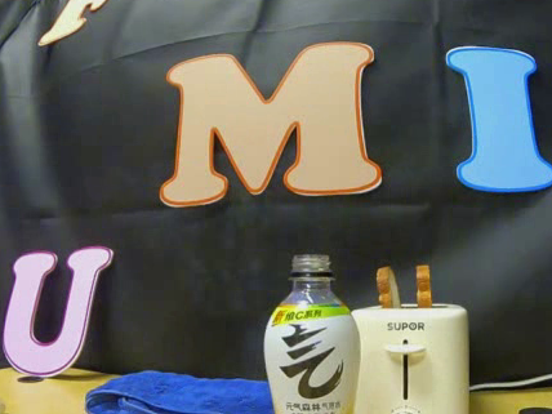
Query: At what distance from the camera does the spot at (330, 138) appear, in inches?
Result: 31.1
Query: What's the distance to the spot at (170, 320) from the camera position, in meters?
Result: 0.787
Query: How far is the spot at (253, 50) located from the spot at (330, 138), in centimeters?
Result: 31.7
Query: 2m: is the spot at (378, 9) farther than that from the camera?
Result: no
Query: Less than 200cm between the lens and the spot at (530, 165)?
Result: yes
